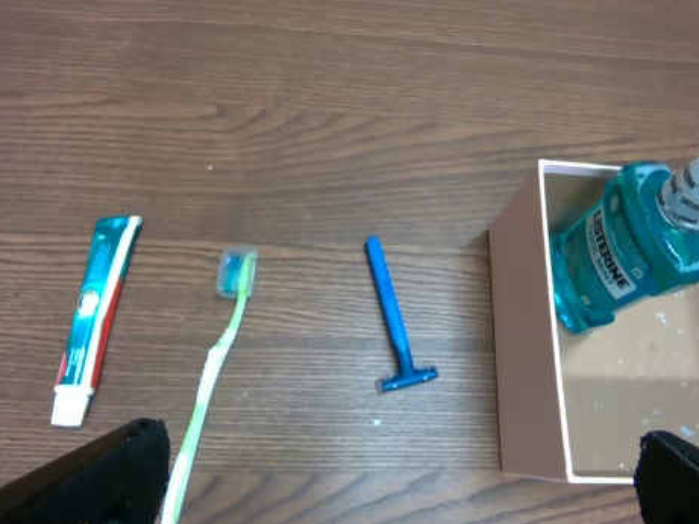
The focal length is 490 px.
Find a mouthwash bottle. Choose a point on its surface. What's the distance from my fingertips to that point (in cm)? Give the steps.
Where the fingertips would meet: at (395, 448), depth ≈ 9.5 cm
Mouthwash bottle: at (630, 255), depth ≈ 26.6 cm
Ahead = object depth − fingertip depth = 26.6 − 9.5 = 17.1 cm
Right of the fingertips ≈ 12.5 cm
Down from the fingertips ≈ -4.4 cm
Total distance = √(ahead² + right² + down²) = √(17.1² + 12.5² + (-4.4)²) = 21.6 cm
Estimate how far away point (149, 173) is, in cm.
37.2
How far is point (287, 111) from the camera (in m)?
0.408
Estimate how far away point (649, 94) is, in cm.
47.1
